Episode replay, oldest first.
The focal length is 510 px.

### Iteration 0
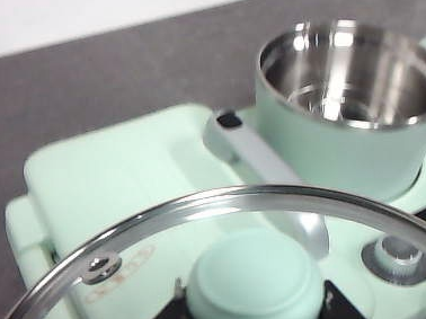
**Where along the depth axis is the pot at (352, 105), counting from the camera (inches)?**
18.8in


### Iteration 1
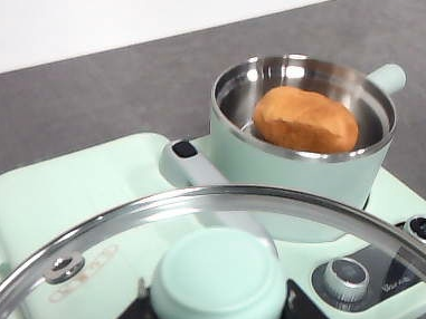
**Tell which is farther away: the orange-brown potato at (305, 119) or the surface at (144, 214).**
the orange-brown potato at (305, 119)

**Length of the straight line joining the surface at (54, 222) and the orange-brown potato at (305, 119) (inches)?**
8.4in

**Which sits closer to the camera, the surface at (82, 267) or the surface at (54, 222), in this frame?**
the surface at (82, 267)

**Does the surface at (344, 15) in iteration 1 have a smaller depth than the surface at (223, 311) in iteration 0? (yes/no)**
no

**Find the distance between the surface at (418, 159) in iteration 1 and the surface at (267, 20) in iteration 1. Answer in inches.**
15.6in

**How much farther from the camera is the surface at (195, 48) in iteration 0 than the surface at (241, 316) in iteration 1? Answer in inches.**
23.7in

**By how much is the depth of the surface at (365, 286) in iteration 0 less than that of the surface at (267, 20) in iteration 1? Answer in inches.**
21.9in

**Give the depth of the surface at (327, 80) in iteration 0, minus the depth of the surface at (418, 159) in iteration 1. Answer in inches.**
-5.1in

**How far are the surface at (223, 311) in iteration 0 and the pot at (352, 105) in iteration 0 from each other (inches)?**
16.0in

